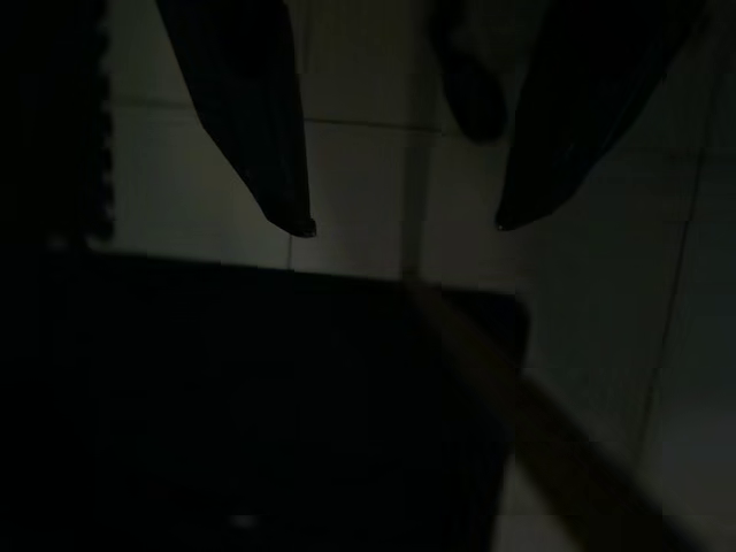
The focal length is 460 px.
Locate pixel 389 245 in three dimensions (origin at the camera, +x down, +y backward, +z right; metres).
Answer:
(-0.061, -0.722, 0.032)

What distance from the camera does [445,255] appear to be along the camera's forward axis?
0.720 metres

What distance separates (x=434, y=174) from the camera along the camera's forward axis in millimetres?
693

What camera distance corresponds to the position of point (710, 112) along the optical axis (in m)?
0.670

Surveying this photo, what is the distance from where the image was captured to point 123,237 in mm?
748

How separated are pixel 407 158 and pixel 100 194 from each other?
1.625 feet

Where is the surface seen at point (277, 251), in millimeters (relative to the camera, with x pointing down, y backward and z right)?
(-53, -732, -147)

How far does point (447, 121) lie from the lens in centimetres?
67.4

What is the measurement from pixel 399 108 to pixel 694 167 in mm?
460

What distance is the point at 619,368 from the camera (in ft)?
2.482

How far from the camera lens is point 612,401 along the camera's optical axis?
76.7 centimetres

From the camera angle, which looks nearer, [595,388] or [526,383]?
[526,383]

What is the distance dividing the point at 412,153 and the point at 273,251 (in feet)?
0.874

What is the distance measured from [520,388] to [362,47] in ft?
1.815

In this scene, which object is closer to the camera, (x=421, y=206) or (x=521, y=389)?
(x=521, y=389)

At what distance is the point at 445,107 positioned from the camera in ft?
2.201

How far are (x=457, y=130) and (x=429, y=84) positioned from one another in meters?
0.078

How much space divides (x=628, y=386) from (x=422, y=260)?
1.356ft

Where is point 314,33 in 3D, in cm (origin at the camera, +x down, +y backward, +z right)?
(-36.1, -64.9, -7.9)

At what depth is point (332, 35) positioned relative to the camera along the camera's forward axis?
649mm

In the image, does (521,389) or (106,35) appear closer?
(521,389)
